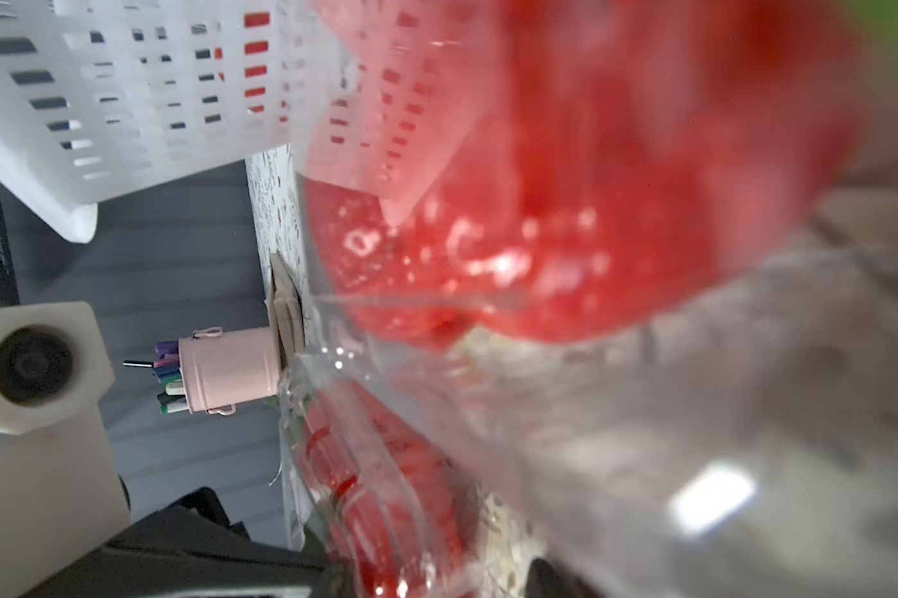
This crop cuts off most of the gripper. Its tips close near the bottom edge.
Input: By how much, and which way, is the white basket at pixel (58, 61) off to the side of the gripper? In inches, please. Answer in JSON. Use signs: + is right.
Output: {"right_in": -3.9}
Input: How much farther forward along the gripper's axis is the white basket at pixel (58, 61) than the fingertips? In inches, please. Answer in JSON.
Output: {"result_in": 2.4}
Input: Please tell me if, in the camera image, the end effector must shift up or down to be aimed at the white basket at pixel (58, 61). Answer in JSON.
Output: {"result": "up"}
